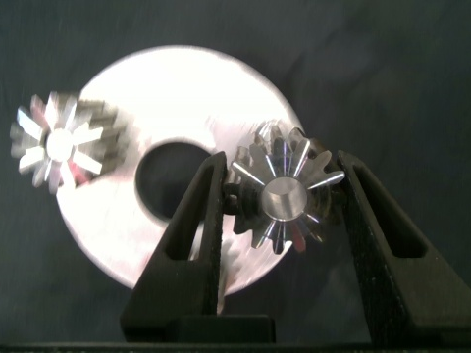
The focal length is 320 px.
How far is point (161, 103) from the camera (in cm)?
15.9
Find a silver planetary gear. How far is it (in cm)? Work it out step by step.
Position in the image: (278, 185)
Opposite edges: (262, 244), (301, 130)
Apparent size = sqrt((301 - 262)**2 + (244 - 130)**2) = 120 px
Physical size ~ 4.1 cm
Depth = focal length * physical size / apparent size = 320 * 4.1 / 120 = 10.9 cm
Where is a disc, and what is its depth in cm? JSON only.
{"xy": [190, 97], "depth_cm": 15.8}
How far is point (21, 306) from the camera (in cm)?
19.6
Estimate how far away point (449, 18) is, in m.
0.157
